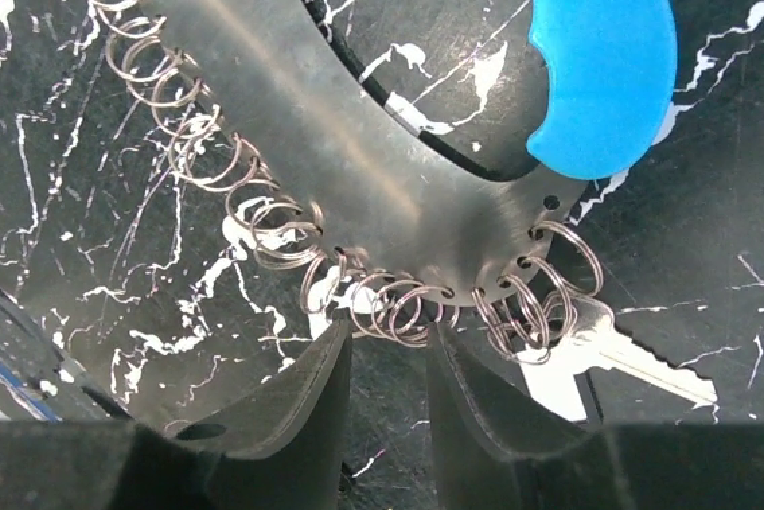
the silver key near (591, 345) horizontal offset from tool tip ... Right by 2.3 inches
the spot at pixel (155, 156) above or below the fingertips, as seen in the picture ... Above
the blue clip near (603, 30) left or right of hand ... Right
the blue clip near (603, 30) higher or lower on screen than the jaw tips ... Higher
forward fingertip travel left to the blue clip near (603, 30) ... 1.1 inches
